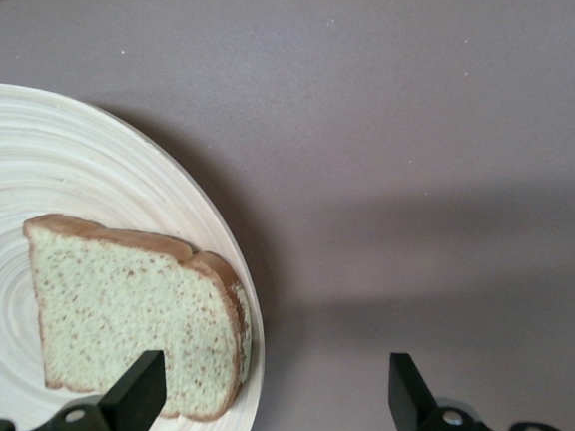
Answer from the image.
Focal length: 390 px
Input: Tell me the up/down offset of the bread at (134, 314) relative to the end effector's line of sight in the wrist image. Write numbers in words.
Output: Six millimetres up.
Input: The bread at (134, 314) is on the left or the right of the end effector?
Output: Left.
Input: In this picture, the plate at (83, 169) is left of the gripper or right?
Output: Left.
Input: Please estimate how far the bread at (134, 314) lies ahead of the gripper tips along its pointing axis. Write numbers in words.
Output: Forty-one millimetres.
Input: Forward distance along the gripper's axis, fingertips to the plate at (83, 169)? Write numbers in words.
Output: Fifty-seven millimetres.
